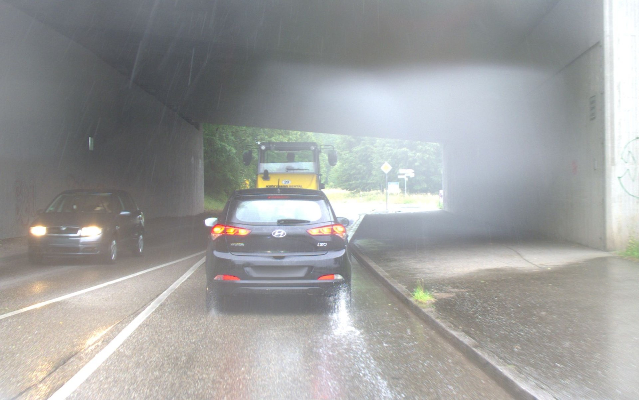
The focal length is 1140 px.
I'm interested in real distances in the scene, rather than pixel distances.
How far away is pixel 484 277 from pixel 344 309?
4.54 m

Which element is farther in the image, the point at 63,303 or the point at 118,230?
the point at 118,230

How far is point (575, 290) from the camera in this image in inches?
567

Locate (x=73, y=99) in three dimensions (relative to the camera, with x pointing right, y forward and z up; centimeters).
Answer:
(-758, 3537, 298)

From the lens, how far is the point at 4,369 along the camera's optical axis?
30.5 feet

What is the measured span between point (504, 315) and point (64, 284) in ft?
26.0

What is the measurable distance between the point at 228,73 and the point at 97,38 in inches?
283

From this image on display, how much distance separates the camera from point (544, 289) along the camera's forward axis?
47.7 feet

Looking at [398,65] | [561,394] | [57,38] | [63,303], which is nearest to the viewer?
[561,394]

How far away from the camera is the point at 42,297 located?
49.7 feet

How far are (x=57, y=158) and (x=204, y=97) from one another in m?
20.2

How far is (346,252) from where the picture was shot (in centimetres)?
1272

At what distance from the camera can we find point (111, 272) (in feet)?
63.5

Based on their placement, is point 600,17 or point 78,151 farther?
point 78,151

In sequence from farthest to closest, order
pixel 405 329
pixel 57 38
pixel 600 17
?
1. pixel 57 38
2. pixel 600 17
3. pixel 405 329

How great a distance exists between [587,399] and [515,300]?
20.0 feet

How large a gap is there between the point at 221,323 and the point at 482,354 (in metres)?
3.73

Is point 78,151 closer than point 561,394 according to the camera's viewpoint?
No

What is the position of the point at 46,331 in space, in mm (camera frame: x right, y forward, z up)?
(-2804, 11783, -1385)

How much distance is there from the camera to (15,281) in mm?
17535

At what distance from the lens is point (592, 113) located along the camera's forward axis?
23715mm

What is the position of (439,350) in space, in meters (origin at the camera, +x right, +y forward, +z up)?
(1.10, 10.25, -1.38)

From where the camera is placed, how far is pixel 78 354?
33.1ft
